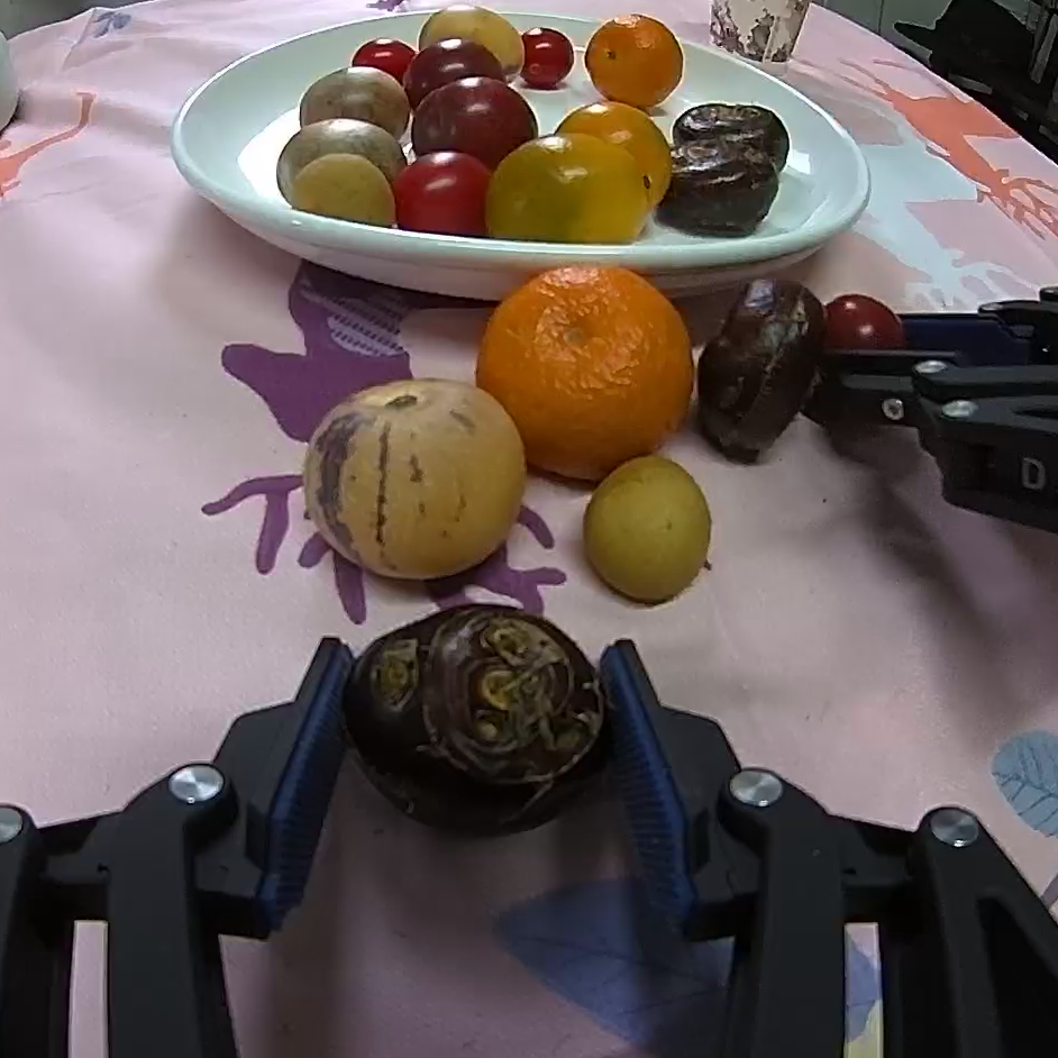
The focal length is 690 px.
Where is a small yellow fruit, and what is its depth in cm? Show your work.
Position in the image: (645, 513)
Edge pixels: (600, 578), (696, 483)
Span in pixels = sqrt((696 - 600)^2 + (578 - 483)^2) = 135 px
Physical span: about 2.6 cm
Distance = focal length * physical span / span in pixels = 690 * 2.6 / 135 = 13.3 cm
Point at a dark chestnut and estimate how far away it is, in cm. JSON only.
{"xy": [471, 711], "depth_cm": 9.9}
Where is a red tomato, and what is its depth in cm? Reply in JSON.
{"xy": [439, 194], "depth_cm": 17.5}
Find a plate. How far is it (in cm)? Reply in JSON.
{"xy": [234, 128], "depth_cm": 23.0}
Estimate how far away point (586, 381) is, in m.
0.131
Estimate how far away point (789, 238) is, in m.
0.154
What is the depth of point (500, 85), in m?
0.196
